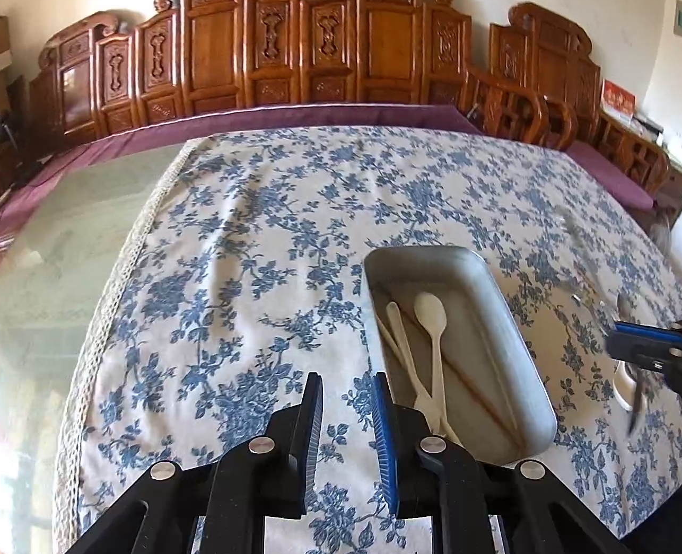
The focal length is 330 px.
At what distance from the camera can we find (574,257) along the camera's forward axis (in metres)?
0.402

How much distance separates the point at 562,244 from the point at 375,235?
0.983 ft

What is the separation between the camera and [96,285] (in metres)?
0.336

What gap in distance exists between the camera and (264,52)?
1.051m

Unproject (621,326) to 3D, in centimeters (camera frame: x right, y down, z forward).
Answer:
(17.1, 2.6, 14.2)

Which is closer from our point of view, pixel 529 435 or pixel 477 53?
pixel 529 435

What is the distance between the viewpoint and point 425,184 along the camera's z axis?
50.5 centimetres

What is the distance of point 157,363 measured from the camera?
0.269 m

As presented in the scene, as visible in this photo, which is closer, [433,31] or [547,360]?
[547,360]

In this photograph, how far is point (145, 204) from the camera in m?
0.453

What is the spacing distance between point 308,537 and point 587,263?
50.4 cm

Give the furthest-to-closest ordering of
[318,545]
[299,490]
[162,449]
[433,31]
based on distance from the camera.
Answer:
[433,31]
[162,449]
[318,545]
[299,490]

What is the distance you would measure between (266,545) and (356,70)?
140.7 cm

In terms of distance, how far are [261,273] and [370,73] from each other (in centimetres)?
115.5

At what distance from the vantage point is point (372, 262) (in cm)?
30.7

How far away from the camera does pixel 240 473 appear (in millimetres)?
66

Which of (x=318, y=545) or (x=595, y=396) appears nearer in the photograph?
(x=318, y=545)

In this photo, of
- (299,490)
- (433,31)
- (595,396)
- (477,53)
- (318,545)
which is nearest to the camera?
(299,490)

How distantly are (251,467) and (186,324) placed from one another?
267 mm

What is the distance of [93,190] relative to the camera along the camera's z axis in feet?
1.695

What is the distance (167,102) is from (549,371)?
1512 millimetres

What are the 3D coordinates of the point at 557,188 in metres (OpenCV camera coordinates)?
(0.452, -0.195, 0.560)

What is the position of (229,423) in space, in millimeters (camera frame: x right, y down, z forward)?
(-92, 118, 236)
